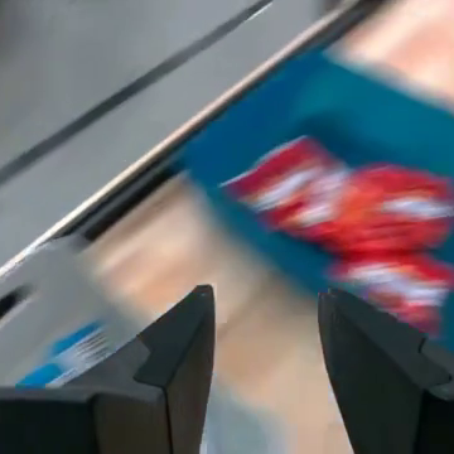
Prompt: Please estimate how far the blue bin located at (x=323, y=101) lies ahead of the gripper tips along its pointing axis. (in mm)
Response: About 327mm along the axis.

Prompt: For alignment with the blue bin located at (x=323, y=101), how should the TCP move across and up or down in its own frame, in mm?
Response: Move 80mm to the right and 38mm up.

